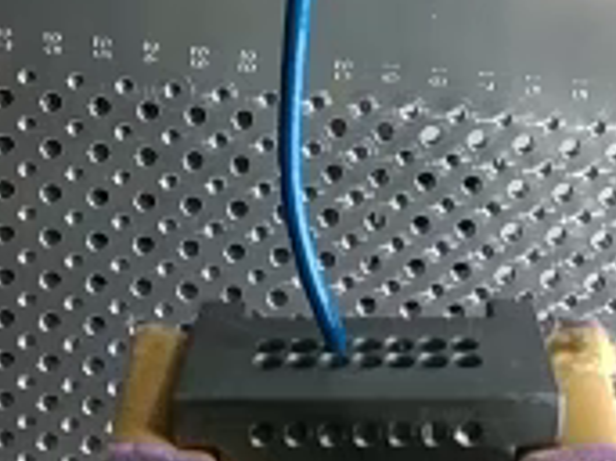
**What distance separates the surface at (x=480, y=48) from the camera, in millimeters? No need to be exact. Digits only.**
456

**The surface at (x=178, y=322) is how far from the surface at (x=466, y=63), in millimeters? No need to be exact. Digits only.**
175

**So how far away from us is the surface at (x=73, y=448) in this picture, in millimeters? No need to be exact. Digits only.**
520

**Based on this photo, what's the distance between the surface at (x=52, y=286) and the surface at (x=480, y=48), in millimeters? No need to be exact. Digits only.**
219

